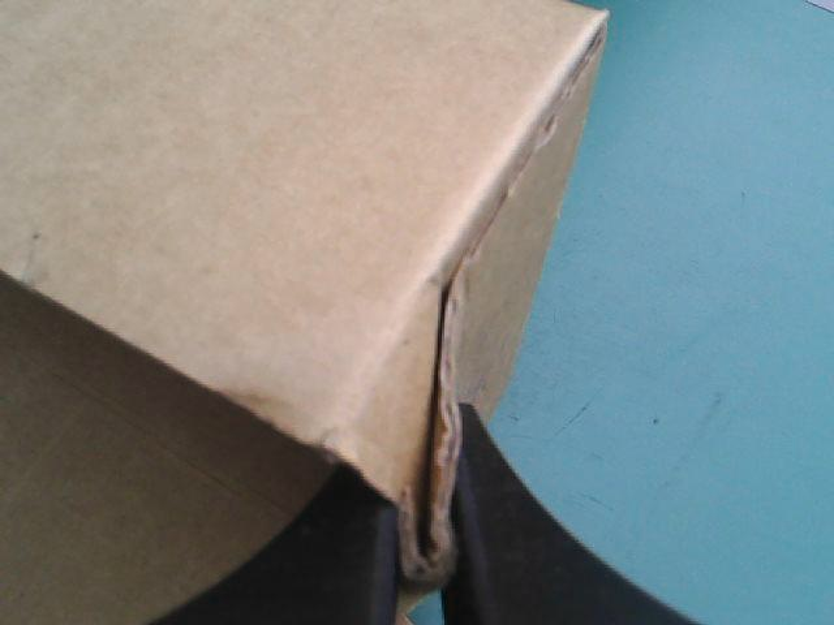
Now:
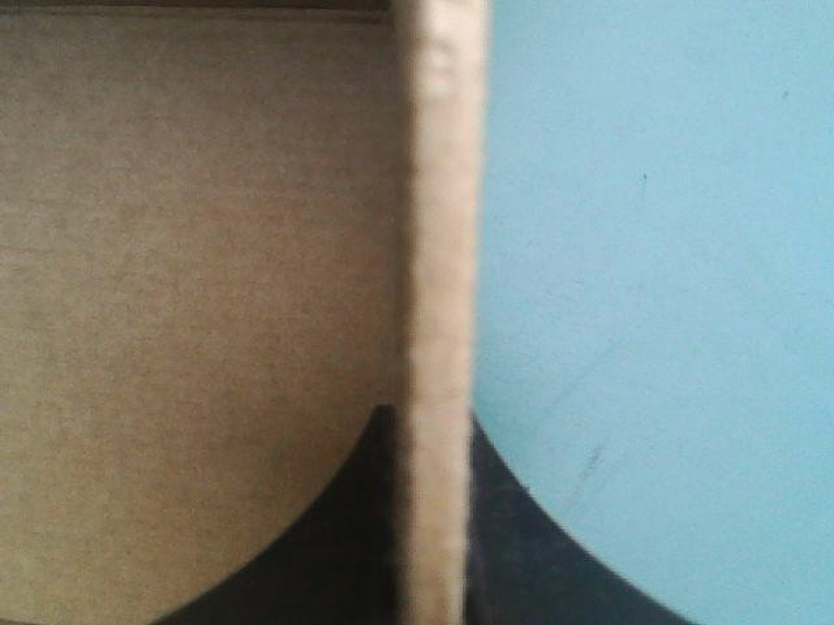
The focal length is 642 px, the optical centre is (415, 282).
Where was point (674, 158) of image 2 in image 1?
[763, 182]
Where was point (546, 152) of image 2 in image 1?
[660, 164]
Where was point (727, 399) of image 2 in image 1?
[827, 366]
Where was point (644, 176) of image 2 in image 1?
[740, 191]
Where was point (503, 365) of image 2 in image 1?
[628, 313]
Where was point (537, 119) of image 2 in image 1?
[652, 141]
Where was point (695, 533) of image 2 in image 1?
[810, 477]
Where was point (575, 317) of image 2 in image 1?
[689, 284]
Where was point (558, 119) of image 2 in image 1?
[669, 144]
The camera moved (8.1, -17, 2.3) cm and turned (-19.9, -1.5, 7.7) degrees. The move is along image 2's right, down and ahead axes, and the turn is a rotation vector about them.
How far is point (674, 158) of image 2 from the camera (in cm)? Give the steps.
Match in image 1: (763, 182)
Lens distortion: small
Without the rotation = (763, 182) rotated by (19.9, 1.5, -7.7) degrees = (801, -132)
Shift in y = -132 - 158 = -290 px
Pixels from centre = -132 - 282 = -414 px
Depth = (focal length × move down - pixels from centre × move ahead) / shift = (642 × (-17) - (-414) × 2.3) / (-290) = (-10914 - (-952.2)) / (-290) = -9961.8 / (-290) = 34.4 cm
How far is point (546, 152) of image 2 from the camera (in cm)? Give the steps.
Match in image 1: (660, 164)
Lens distortion: small
Without the rotation = (660, 164) rotated by (19.9, 1.5, -7.7) degrees = (681, -137)
Shift in y = -137 - 152 = -289 px
Pixels from centre = -137 - 282 = -419 px
Depth = (focal length × move down - pixels from centre × move ahead) / shift = (642 × (-17) - (-419) × 2.3) / (-289) = (-10914 - (-963.7)) / (-289) = -9950.3 / (-289) = 34.4 cm
